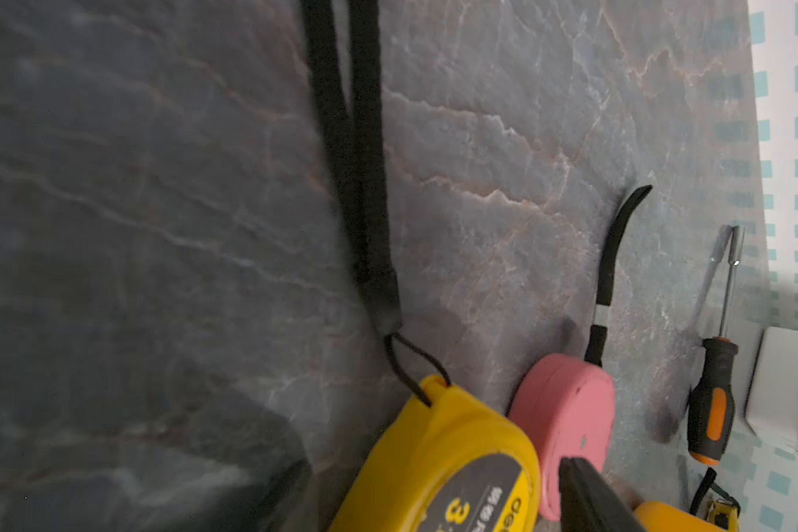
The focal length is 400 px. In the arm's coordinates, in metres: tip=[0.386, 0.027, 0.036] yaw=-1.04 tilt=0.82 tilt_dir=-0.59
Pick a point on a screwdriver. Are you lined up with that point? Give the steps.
Screwdriver: pixel (708, 401)
Where the gripper would land if lowered straight down: (434, 485)
Gap right in the image ≈ 0.317 m
Gap up in the image ≈ -0.092 m (measured in the arm's xy plane; from this camera angle, the point appears above the landing spot)
Image right, in the arm's axes = (cos(yaw), sin(yaw)) = (cos(-1.04), sin(-1.04)) = (0.506, -0.862)
Image up, in the arm's axes = (-sin(yaw), cos(yaw)) = (0.862, 0.506)
Move = gap right × image right + gap up × image up = 0.317 × (0.506, -0.862) + (-0.092) × (0.862, 0.506) = (0.081, -0.320) m
Target = tip + move = (0.386, 0.027) + (0.081, -0.320) = (0.467, -0.293) m
Length of the move = √(0.081² + (-0.320)²) = 0.330 m
Lined up (within 0.02 m)? 0.330 ≥ 0.02, so no
